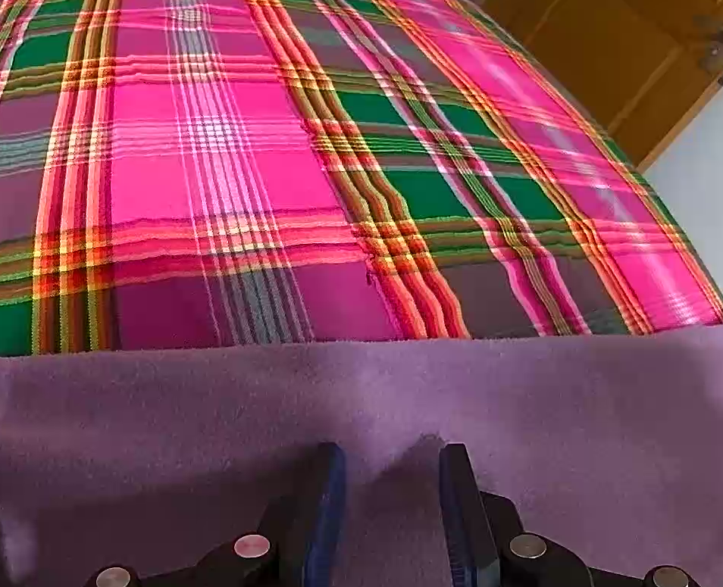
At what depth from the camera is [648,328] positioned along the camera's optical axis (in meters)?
0.240

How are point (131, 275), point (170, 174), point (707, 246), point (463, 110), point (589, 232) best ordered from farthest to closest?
point (707, 246) → point (463, 110) → point (589, 232) → point (170, 174) → point (131, 275)

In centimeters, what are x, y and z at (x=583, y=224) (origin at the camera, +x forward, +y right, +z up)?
(27.8, 14.3, 4.7)

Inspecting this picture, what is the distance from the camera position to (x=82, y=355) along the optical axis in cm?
11.2

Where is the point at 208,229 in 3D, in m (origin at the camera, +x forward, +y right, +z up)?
(0.172, -0.059, 0.025)

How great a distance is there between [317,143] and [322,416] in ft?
0.487

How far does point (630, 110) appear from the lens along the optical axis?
100.3 centimetres

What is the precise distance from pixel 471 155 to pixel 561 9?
137.5cm

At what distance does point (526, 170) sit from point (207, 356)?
9.67 inches

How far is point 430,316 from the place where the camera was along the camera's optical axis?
7.25 inches

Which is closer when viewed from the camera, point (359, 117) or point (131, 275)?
point (131, 275)

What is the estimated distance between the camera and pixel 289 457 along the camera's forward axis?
0.398 feet

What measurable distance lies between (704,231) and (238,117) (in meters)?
1.300

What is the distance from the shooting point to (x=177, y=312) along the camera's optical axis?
148 millimetres

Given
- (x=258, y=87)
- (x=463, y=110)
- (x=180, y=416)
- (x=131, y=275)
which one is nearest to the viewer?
(x=180, y=416)

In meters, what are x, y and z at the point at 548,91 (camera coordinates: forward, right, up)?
(0.431, 0.190, 0.217)

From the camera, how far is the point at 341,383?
13.8 cm

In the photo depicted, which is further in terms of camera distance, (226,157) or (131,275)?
(226,157)

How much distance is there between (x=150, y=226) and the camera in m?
0.164

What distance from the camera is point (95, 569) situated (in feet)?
0.284

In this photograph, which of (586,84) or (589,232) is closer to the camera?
(589,232)

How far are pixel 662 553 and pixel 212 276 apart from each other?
20.7 cm

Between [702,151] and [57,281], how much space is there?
1428mm
